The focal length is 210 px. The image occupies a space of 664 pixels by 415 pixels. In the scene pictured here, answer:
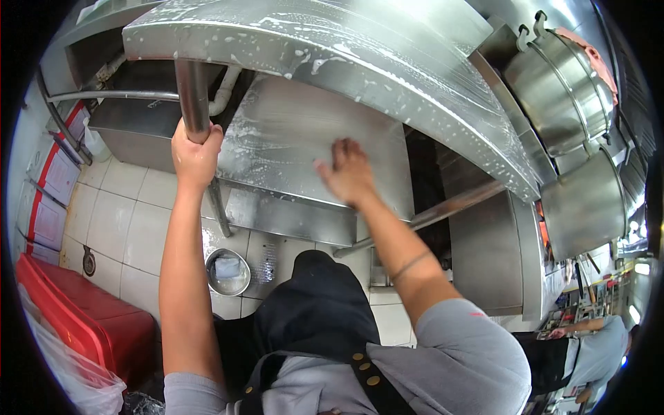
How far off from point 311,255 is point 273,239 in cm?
28.9

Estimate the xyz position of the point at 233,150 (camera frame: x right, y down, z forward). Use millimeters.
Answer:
(-222, -119, 412)

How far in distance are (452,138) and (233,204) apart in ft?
2.31

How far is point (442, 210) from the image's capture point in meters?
0.45

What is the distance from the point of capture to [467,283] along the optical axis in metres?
0.45

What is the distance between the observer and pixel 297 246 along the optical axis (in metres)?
0.90

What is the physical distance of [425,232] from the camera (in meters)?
0.97

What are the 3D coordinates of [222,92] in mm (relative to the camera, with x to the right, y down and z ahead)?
(-429, -426, 640)

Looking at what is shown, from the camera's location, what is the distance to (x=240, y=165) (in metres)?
0.41

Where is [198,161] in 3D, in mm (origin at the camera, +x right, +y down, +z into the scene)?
(-194, -62, 251)

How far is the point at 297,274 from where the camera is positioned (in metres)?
0.62

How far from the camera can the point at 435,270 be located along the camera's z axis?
344 millimetres

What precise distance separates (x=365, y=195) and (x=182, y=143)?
13.94 inches

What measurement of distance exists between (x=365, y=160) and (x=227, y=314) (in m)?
0.81

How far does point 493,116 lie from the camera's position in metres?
0.24

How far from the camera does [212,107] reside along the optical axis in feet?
2.09
